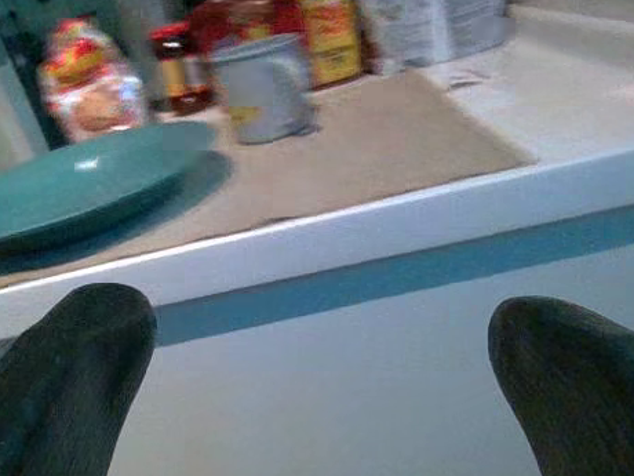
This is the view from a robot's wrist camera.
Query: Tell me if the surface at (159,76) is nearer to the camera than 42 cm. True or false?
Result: false
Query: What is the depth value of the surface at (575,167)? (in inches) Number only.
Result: 12.7
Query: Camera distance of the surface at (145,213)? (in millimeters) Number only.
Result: 395
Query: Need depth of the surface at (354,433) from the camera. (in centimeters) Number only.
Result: 37.6
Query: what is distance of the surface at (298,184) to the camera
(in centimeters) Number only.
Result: 39.3
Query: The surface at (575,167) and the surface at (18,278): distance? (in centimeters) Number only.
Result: 34.1
